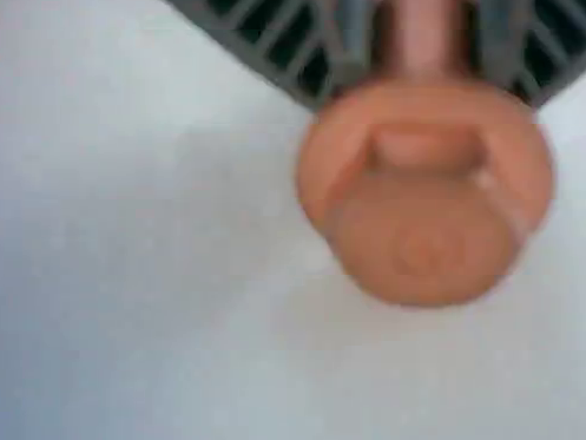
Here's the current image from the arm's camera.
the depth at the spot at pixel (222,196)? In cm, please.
About 12.5 cm.
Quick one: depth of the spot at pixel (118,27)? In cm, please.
About 10.7 cm.
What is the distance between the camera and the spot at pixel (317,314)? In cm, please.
About 13.8 cm.
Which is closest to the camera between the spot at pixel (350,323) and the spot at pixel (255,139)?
The spot at pixel (255,139).
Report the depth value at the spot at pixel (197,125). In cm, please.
About 11.5 cm.
